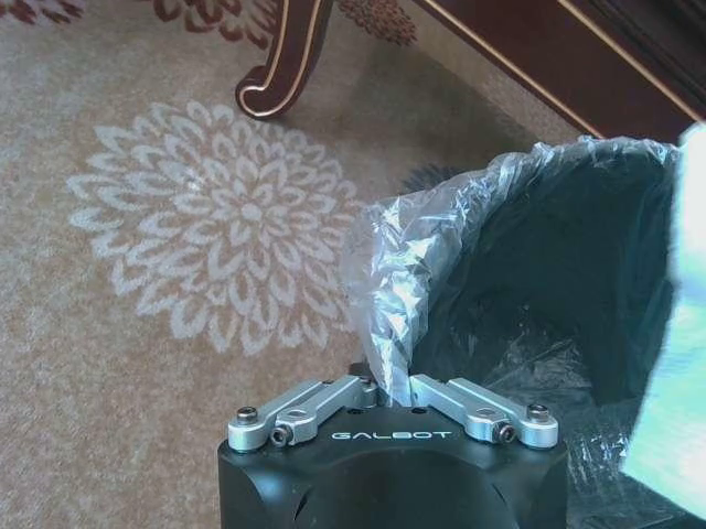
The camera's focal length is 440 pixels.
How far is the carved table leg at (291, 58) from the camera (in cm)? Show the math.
Actual span ≈ 7.0 cm
Opposite edges: (270, 48), (313, 68)
Apparent span = √((313 - 270)² + (68 - 48)²) = 47 px
Depth = focal length · actual span / apparent span = 440 · 7.0 / 47 = 65.5 cm
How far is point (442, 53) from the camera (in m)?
1.278
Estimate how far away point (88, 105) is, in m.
0.598
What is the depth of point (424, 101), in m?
1.075
